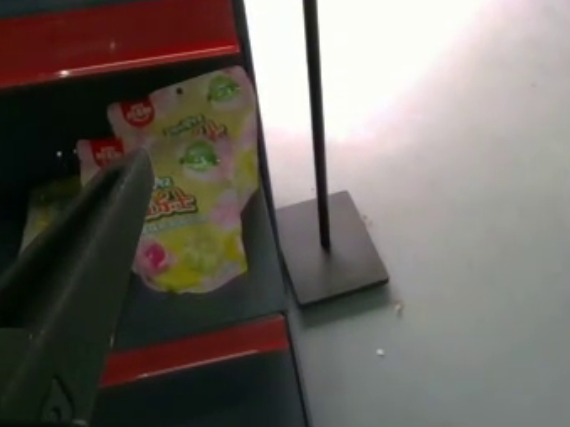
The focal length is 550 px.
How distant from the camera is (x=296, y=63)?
178.9cm

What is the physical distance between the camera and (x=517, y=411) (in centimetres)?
110.8

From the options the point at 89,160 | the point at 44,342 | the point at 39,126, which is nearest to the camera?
the point at 44,342

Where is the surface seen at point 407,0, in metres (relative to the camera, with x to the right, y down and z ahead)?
(0.452, -0.783, 1.973)

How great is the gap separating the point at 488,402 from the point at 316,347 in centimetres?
37.0

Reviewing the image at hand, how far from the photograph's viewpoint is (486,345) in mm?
1192

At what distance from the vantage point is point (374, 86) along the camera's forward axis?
171.0 centimetres

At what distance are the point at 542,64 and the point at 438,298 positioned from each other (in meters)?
0.961

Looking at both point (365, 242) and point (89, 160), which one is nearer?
point (89, 160)

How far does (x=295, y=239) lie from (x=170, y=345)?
2.261 feet

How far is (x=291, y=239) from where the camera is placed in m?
1.321

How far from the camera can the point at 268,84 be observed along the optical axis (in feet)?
5.709

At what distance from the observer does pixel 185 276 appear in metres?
0.669

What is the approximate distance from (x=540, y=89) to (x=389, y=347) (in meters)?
1.000

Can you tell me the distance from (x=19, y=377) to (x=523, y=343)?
50.16 inches

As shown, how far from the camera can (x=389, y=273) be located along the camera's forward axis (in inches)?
51.72

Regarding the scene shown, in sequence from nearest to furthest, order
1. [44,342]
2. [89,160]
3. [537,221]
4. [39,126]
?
[44,342], [89,160], [39,126], [537,221]

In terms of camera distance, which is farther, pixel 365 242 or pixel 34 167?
pixel 365 242

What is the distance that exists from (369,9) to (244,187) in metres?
1.534

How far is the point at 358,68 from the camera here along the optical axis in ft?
5.806

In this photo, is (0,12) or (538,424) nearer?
(0,12)

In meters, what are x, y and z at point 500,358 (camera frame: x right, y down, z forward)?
(0.463, 0.313, 1.172)

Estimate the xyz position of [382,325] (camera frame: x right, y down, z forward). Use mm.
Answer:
(219, 250, 1233)
